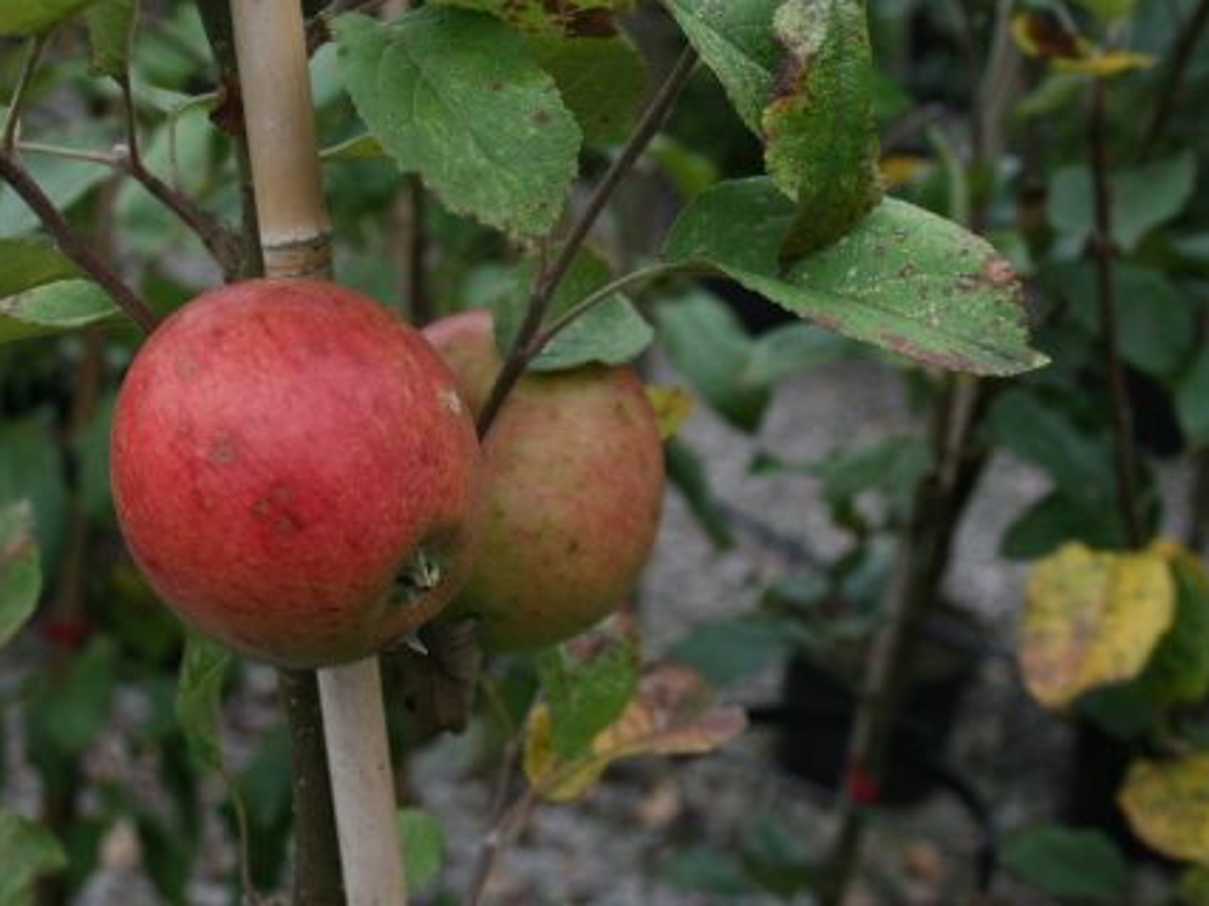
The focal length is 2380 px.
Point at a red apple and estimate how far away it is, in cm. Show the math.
Pixel: (295, 471)
Edge pixels: (196, 298), (392, 641)
Apparent span = √((392 - 196)² + (641 - 298)²) = 395 px
Real span ≈ 7.5 cm
Depth = focal length · real span / apparent span = 2380 · 7.5 / 395 = 45.2 cm
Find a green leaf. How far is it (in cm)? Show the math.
Pixel: (870, 278)
Edge pixels: (680, 216), (1046, 360)
Apparent span = √((1046 - 680)² + (360 - 216)²) = 393 px
Real span ≈ 7.6 cm
Depth = focal length · real span / apparent span = 2380 · 7.6 / 393 = 46.0 cm
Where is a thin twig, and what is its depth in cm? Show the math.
Pixel: (1111, 310)
Edge pixels: (1094, 83), (1133, 542)
Apparent span = √((1133 - 1094)² + (542 - 83)²) = 461 px
Real span ≈ 16.5 cm
Depth = focal length · real span / apparent span = 2380 · 16.5 / 461 = 85.2 cm
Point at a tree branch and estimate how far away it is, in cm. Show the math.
Pixel: (579, 239)
Edge pixels: (477, 431), (689, 49)
Apparent span = √((689 - 477)² + (431 - 49)²) = 437 px
Real span ≈ 9.4 cm
Depth = focal length · real span / apparent span = 2380 · 9.4 / 437 = 51.2 cm
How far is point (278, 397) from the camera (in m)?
0.445
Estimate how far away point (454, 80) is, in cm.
46.0
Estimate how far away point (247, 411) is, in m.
0.445
